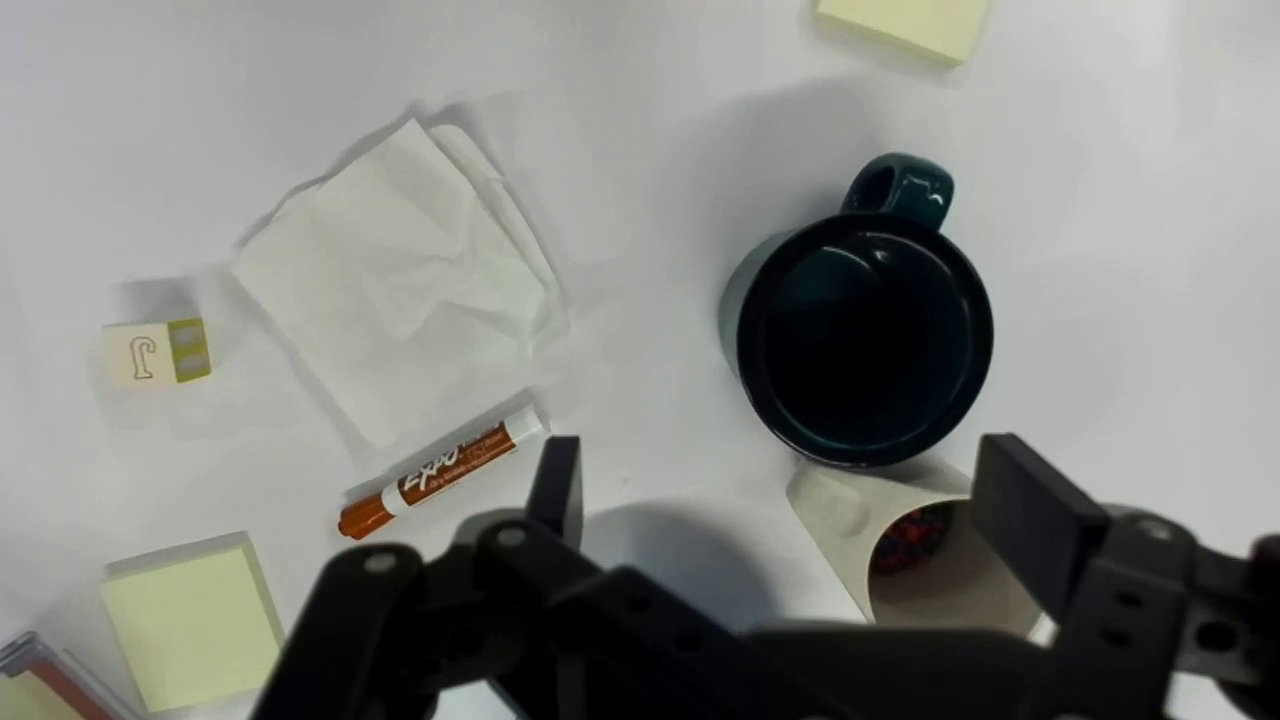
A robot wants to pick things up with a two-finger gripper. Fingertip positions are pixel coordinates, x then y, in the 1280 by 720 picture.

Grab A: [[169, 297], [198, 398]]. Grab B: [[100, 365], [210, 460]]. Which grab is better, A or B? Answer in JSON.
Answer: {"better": "A", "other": "slips"}

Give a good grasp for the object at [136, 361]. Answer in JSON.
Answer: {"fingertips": [[161, 303], [170, 392]]}

